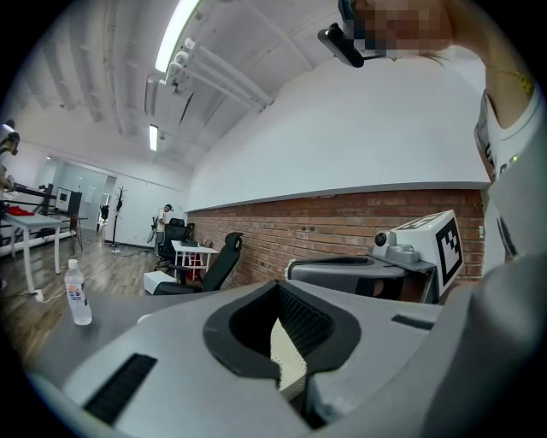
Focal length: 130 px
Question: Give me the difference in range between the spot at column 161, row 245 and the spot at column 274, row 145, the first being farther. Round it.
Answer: 39 in

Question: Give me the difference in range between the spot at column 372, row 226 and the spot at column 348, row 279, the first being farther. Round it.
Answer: 21 in

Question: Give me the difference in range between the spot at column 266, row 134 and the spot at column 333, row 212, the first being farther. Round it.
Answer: 20 in

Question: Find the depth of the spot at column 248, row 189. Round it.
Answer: 52 in

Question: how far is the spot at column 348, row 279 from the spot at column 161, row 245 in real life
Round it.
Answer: 126 in

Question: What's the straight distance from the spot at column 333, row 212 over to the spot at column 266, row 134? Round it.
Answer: 45 in

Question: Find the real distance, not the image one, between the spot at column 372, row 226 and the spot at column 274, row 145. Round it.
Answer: 42 in

